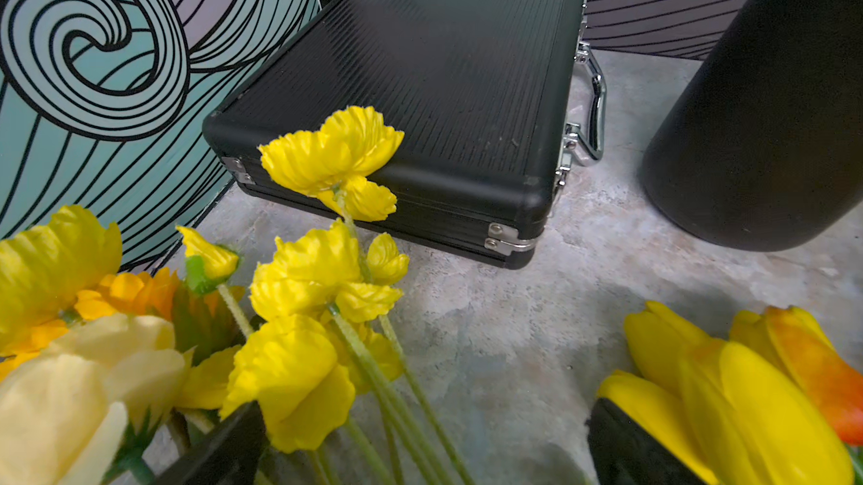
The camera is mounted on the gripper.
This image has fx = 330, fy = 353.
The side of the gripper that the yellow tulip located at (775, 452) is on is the right.
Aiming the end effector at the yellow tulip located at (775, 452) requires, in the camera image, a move down.
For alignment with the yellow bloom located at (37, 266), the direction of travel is left.
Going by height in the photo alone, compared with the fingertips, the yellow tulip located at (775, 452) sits lower.
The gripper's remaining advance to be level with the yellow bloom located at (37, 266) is 3.3 cm.
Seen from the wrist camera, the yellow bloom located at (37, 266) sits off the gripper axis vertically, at 2.5 cm up.
